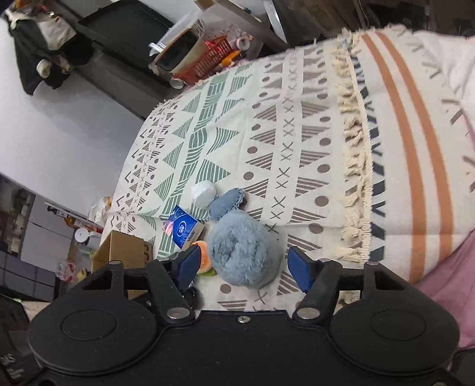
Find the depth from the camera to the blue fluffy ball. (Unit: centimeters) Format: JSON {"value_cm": 23}
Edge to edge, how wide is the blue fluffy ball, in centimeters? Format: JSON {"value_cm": 10}
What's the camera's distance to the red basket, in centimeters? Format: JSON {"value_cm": 57}
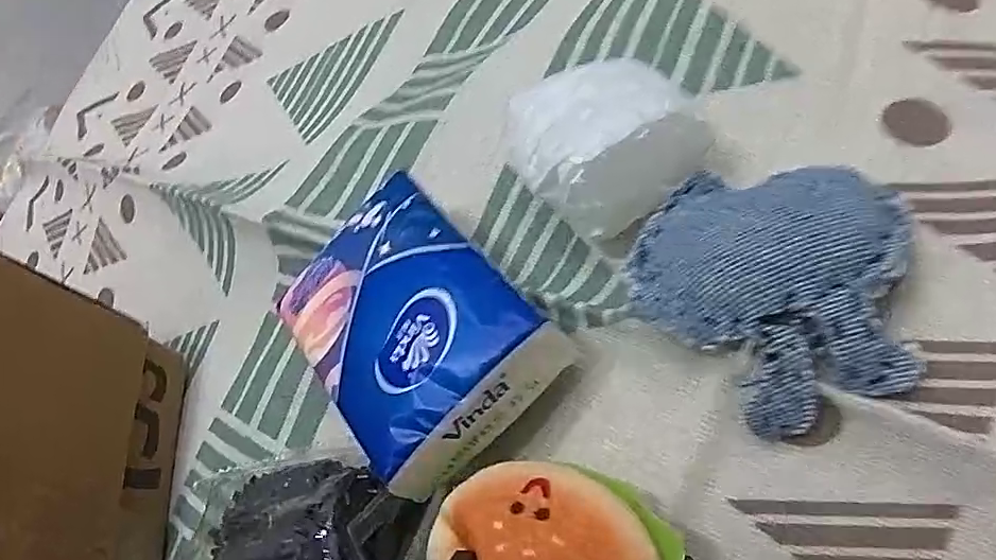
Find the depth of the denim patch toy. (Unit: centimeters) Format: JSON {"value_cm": 16}
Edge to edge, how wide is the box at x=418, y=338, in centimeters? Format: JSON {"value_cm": 5}
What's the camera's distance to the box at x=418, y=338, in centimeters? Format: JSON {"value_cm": 17}
